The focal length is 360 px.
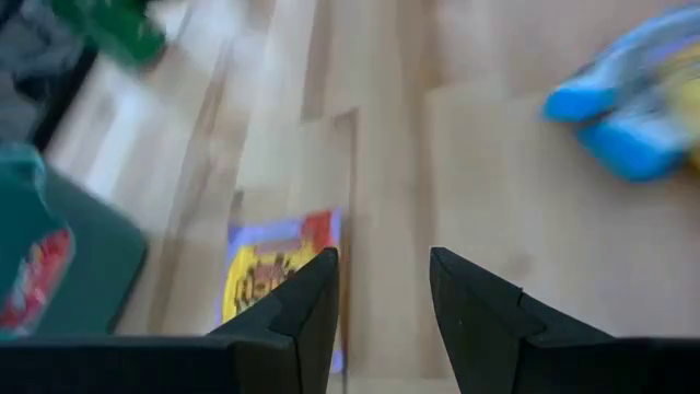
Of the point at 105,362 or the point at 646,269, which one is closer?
the point at 105,362

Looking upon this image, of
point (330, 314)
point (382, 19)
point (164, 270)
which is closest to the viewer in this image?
point (330, 314)

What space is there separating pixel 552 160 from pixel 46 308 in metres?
0.261

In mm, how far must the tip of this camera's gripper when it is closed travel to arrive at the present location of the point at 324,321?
36

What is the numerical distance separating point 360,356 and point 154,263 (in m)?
0.159

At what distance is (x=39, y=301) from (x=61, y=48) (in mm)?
393

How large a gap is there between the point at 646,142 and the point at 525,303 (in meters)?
0.110

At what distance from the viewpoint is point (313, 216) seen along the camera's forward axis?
192mm

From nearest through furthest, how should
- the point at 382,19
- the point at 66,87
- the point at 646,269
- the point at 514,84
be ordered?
1. the point at 646,269
2. the point at 514,84
3. the point at 382,19
4. the point at 66,87

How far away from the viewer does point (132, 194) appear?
0.923ft

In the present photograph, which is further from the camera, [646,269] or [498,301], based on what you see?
[646,269]

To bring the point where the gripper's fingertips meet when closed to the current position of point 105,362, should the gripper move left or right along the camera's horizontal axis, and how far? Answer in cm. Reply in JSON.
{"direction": "left", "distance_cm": 3.5}

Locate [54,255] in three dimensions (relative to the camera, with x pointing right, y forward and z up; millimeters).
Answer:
(-202, 237, -37)

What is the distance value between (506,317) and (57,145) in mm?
472

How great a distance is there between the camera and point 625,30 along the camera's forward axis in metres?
0.181

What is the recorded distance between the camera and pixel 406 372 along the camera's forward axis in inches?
5.81

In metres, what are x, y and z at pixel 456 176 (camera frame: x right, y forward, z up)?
(0.053, 0.180, 0.012)

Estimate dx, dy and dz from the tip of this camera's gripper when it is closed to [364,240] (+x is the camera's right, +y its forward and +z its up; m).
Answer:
(-0.004, 0.074, -0.002)

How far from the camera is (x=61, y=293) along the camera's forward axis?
7.31 inches

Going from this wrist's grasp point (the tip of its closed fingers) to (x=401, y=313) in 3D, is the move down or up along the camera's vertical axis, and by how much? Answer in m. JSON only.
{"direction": "down", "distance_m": 0.032}

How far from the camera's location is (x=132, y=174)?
0.967ft

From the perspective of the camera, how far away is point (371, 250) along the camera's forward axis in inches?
7.07

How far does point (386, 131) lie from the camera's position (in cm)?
21.1

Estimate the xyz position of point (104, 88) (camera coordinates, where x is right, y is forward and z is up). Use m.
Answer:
(-0.281, 0.397, 0.127)

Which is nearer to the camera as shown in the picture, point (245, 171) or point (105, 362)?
point (105, 362)

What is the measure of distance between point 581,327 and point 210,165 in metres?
0.251

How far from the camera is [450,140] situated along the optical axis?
0.627 feet
